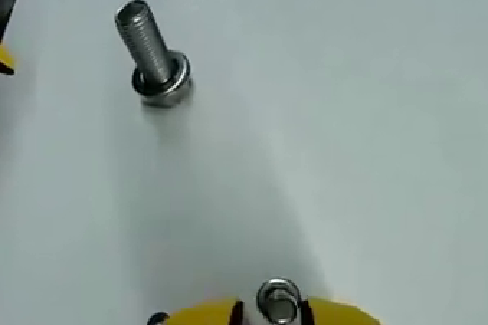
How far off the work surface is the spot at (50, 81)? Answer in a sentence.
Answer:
Measured up from the work surface, the spot at (50, 81) is at 0 inches.
